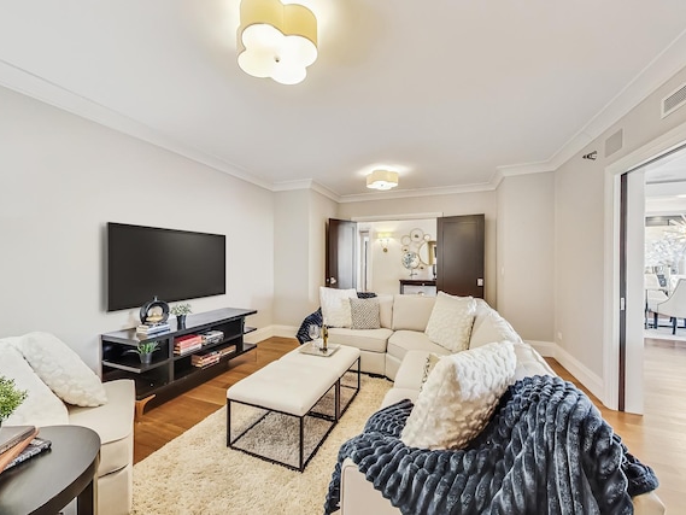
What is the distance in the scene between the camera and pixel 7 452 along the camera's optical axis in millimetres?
959

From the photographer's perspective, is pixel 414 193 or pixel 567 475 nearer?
pixel 567 475

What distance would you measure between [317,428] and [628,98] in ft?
11.2

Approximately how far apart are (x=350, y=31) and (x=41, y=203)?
8.05 ft

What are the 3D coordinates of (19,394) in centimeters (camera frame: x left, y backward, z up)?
(117, -102, -50)

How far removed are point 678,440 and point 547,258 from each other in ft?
7.26

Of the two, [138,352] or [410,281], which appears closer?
[138,352]

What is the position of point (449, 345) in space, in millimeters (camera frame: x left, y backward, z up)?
(-992, -2825, -834)

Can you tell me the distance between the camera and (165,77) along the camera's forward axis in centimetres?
201

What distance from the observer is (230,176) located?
393 cm

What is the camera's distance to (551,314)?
3.97 metres

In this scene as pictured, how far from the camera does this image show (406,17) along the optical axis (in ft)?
5.07

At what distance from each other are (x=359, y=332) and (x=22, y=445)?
110 inches

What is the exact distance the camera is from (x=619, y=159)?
8.22 ft

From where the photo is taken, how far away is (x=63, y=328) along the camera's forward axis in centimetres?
220

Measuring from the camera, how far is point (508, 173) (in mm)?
4097

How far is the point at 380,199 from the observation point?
18.3 ft

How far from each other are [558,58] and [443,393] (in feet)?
7.09

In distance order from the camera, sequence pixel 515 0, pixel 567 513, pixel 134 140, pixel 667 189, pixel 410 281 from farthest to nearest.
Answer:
pixel 410 281
pixel 667 189
pixel 134 140
pixel 515 0
pixel 567 513

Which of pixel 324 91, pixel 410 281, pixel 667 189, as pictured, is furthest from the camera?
pixel 410 281

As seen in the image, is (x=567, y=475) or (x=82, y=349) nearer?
(x=567, y=475)

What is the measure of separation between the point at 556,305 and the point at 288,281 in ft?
12.3

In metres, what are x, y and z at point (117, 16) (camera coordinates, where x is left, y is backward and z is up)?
(1.18, -1.49, 1.25)
